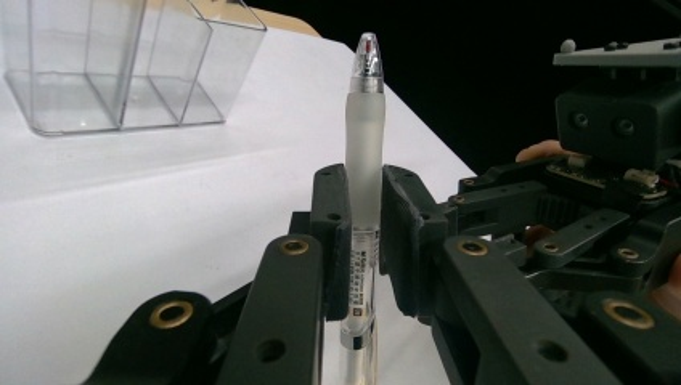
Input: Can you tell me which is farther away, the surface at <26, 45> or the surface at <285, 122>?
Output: The surface at <285, 122>.
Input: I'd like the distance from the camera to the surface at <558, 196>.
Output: About 16.2 centimetres.
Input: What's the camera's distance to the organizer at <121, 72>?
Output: About 19.6 centimetres.
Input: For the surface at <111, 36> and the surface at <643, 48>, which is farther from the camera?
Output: The surface at <111, 36>.
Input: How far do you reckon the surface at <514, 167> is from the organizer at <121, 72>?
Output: About 22.4 centimetres.
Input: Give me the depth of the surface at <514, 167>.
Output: About 18.5 centimetres.
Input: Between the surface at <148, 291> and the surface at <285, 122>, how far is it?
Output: About 20.5 centimetres.
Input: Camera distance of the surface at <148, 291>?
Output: About 17.3 centimetres.
